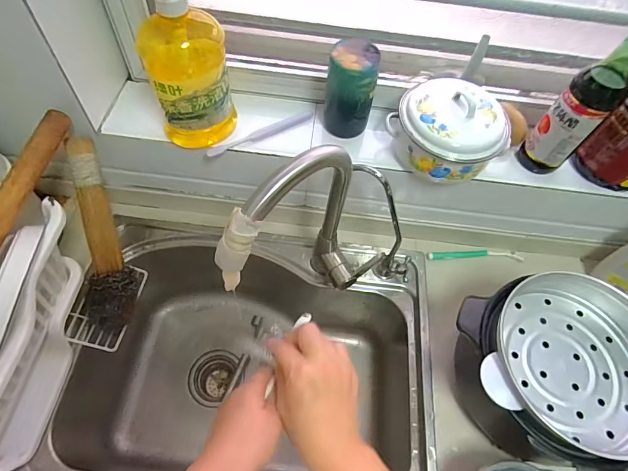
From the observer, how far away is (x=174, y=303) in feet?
2.786

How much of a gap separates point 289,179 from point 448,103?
1.022ft

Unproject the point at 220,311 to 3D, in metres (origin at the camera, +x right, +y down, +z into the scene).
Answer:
(-0.205, 0.168, 0.865)

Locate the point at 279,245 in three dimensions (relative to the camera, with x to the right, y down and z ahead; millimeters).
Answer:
(-64, 19, 721)

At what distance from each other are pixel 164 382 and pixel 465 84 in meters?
0.775

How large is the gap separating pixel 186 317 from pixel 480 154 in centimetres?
65.6

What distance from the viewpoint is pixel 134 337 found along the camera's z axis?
79.0 cm

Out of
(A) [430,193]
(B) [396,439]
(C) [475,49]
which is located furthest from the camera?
(A) [430,193]

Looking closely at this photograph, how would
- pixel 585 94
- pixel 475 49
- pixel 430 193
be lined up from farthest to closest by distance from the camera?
pixel 430 193, pixel 475 49, pixel 585 94

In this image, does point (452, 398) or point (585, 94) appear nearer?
point (585, 94)

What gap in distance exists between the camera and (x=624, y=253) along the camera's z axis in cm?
68.4

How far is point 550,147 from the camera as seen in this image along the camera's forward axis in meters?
0.586

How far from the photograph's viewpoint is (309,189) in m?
0.680

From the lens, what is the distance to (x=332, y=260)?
2.079ft

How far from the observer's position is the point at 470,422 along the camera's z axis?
0.586 metres

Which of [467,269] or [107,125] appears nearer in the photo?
[107,125]

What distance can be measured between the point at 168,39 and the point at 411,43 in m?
0.369

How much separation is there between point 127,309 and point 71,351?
9.6cm

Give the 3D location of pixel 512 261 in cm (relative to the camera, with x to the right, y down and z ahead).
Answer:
(38.5, 5.1, 76.4)

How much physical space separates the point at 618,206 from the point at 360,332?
53.3 cm

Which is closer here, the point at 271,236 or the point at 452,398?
the point at 452,398

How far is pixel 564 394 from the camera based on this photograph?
0.529 metres

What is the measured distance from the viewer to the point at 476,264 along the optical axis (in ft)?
2.486
